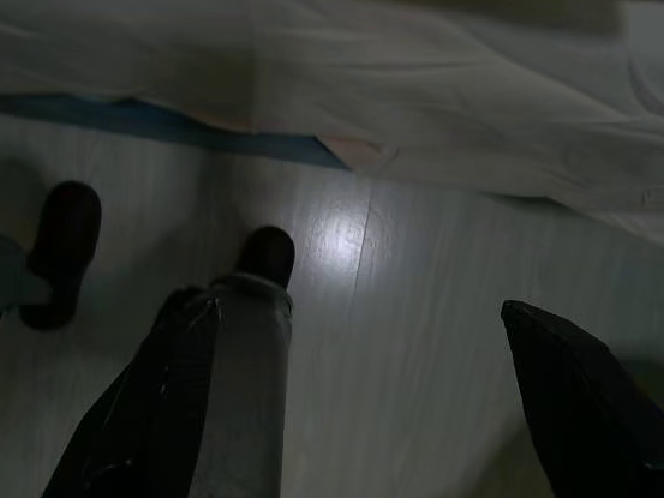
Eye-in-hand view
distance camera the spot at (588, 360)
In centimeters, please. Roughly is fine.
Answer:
approx. 8cm
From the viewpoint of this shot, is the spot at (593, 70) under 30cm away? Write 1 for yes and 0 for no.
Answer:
1
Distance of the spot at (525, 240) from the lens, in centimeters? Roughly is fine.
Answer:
approx. 64cm
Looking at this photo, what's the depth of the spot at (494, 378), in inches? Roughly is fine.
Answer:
approx. 27in
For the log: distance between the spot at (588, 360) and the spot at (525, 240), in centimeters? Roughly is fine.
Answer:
approx. 60cm
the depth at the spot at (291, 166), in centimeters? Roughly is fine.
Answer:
approx. 61cm
